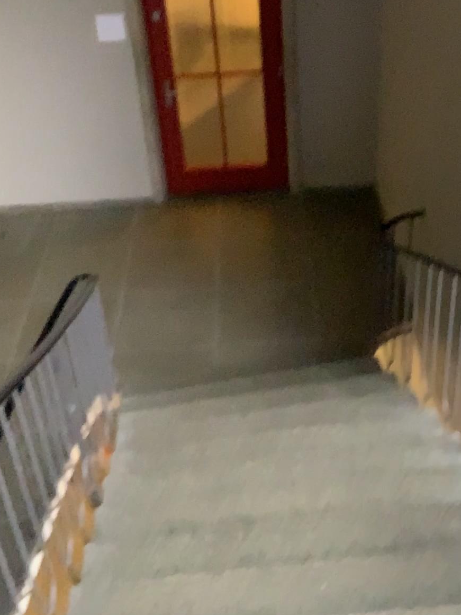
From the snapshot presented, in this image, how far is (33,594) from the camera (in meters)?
2.46

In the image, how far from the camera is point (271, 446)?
13.4 feet

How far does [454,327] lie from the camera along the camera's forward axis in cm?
435

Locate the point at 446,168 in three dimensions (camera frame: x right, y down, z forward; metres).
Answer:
(1.14, -0.73, 4.42)

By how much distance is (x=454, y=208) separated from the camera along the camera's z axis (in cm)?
440

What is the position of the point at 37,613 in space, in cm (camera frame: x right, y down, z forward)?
(-52, 83, 243)

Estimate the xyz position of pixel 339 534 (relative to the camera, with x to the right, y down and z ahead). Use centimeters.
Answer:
(39, 80, 310)

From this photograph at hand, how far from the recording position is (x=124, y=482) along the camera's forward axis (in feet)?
12.5

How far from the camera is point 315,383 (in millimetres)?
4938

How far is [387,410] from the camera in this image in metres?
4.45

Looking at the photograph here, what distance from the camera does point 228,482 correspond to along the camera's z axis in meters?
3.70

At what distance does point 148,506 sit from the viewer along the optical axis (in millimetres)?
3533

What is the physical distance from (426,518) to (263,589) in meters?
0.73
